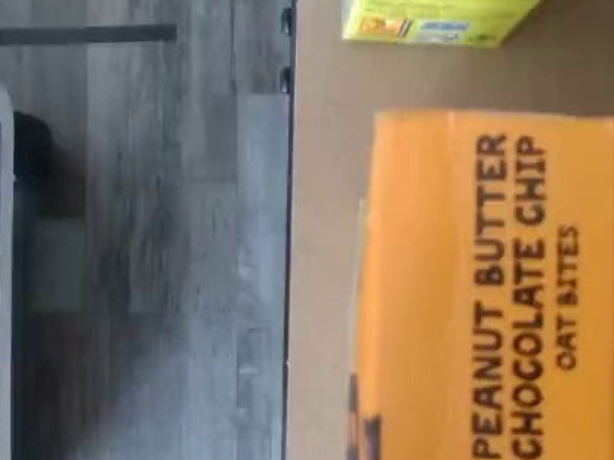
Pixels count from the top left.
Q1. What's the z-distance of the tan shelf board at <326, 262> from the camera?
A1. 27.9 centimeters

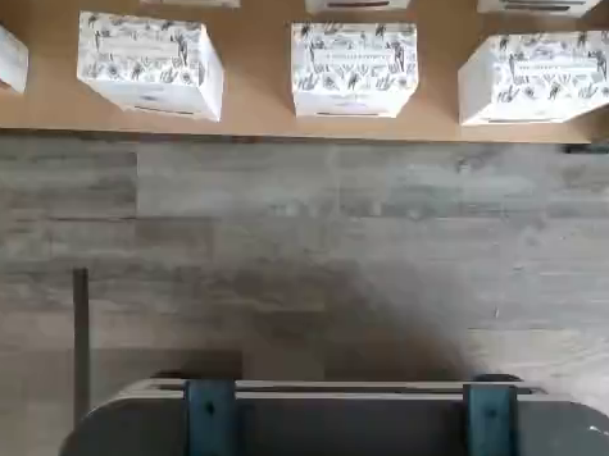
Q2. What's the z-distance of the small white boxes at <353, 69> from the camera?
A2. 75.2 centimeters

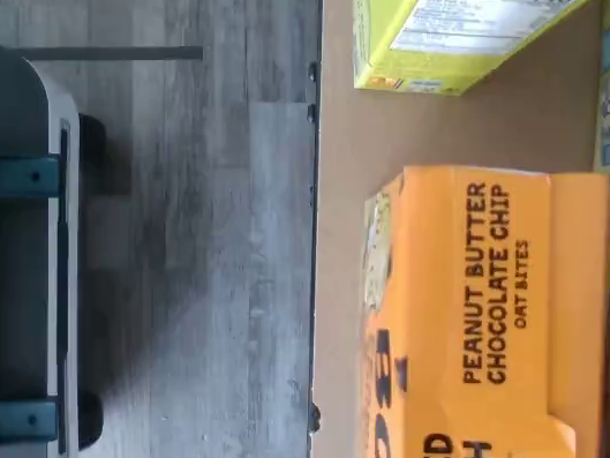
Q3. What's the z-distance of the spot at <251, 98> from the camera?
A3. 103.3 centimeters

